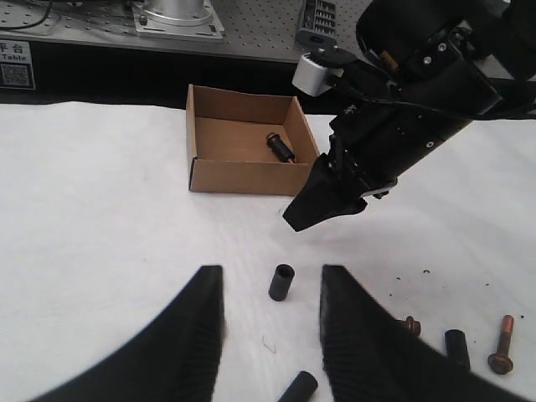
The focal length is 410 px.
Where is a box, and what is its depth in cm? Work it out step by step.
Pixel: (244, 176)
Opposite edges: (187, 137), (316, 143)
Span in the image = sqrt((316 - 187)^2 + (143 - 137)^2) = 129 px
Real span: about 15.5 cm
Distance from the camera = focal length * real span / span in the image = 410 * 15.5 / 129 = 49.3 cm
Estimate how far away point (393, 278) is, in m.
0.440
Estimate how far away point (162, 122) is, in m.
0.546
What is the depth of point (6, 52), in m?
0.532
